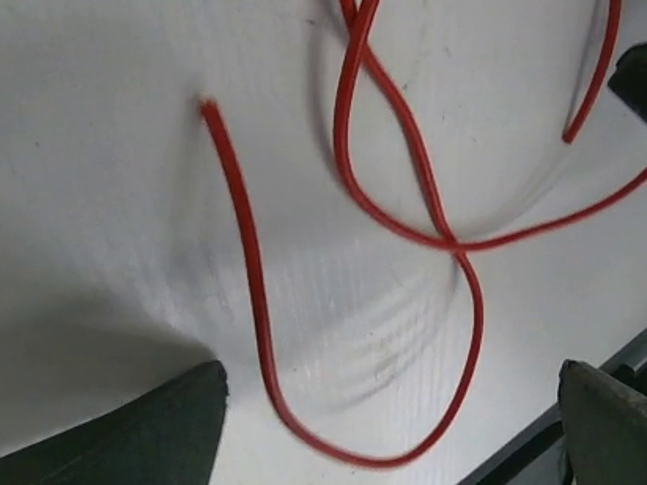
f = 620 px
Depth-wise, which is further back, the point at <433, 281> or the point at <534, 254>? The point at <534, 254>.
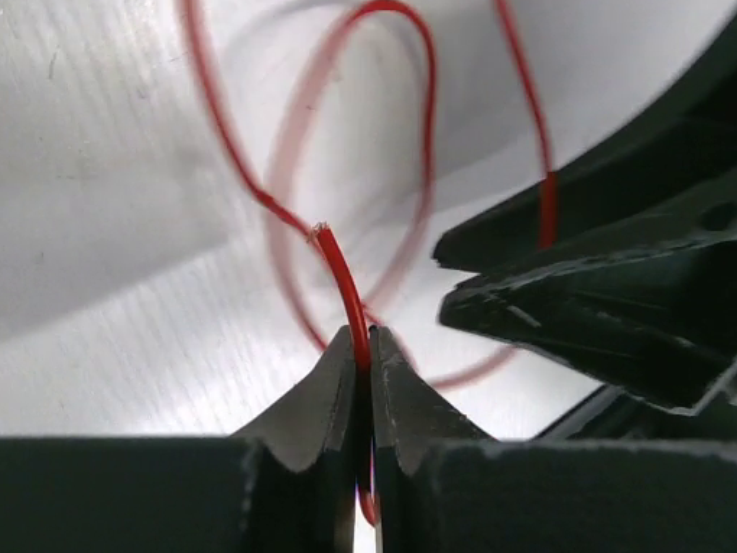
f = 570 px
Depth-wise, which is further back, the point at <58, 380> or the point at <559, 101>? The point at <559, 101>.
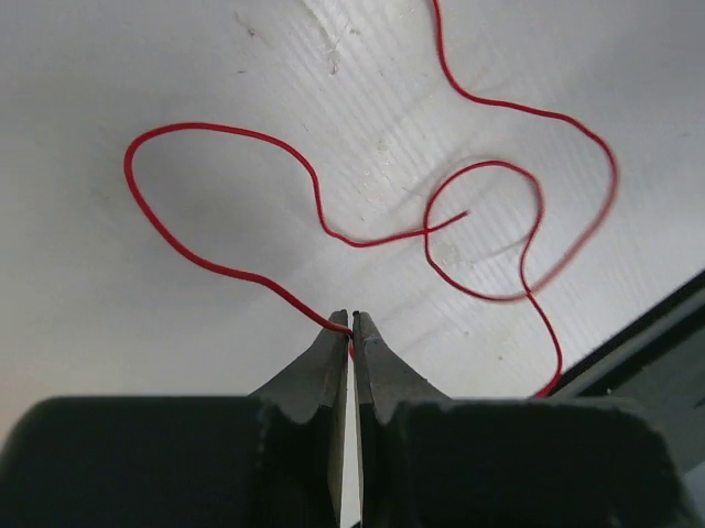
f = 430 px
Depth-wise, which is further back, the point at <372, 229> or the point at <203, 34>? The point at <372, 229>.
